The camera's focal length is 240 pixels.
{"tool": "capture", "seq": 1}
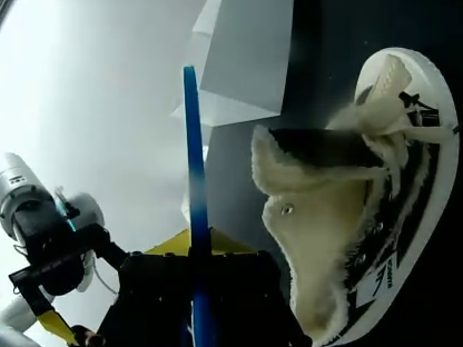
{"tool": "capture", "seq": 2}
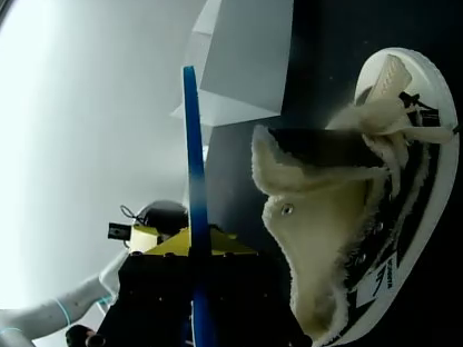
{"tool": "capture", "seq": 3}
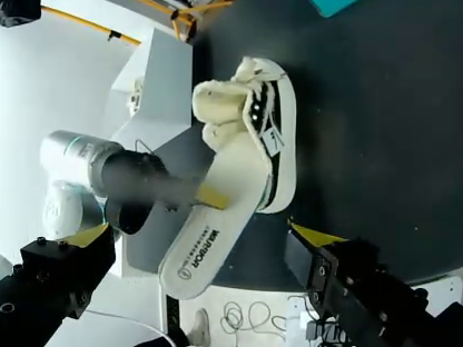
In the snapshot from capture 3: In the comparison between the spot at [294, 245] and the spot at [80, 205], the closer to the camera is the spot at [294, 245].
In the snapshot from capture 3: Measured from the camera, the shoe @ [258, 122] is 0.3 m away.
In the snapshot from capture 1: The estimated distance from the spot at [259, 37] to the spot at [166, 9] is 1.5 m.
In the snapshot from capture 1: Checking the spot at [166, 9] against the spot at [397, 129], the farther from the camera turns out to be the spot at [166, 9].
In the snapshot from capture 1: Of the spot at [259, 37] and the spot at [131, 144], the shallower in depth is the spot at [259, 37].
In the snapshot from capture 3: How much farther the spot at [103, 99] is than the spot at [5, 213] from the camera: 0.6 m.
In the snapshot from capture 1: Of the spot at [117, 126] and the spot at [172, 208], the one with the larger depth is the spot at [172, 208].
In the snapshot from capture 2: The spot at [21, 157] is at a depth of 1.1 m.
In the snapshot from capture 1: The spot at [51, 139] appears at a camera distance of 1.2 m.
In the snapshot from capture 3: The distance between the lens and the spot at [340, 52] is 0.3 m.
